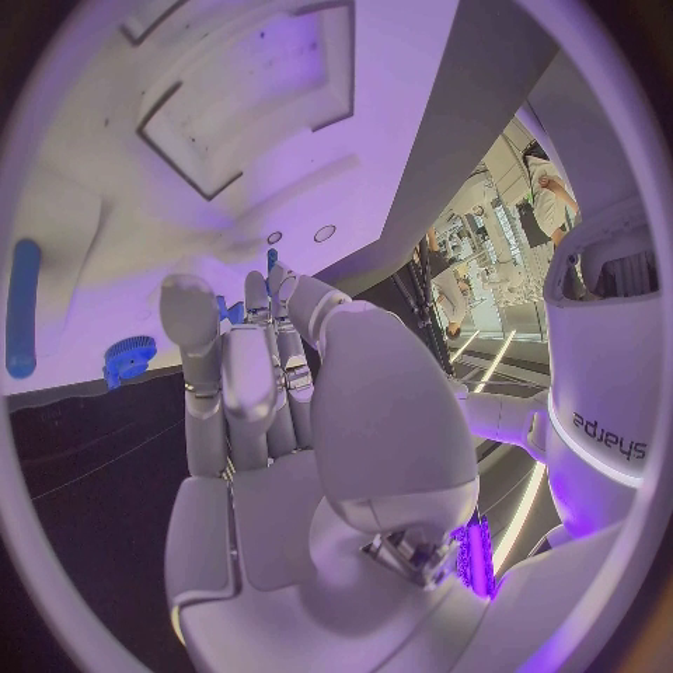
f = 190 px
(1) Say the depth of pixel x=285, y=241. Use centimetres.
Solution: Maybe 14.5 centimetres.
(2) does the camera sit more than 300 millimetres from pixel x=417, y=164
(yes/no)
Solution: No.
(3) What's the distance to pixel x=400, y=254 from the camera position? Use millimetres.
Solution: Looks like 423 millimetres.
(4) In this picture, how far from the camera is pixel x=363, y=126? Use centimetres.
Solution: Maybe 8.0 centimetres.
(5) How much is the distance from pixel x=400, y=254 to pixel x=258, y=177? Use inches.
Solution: Just about 16.2 inches.
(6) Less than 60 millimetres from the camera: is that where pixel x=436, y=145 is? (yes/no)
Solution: No.
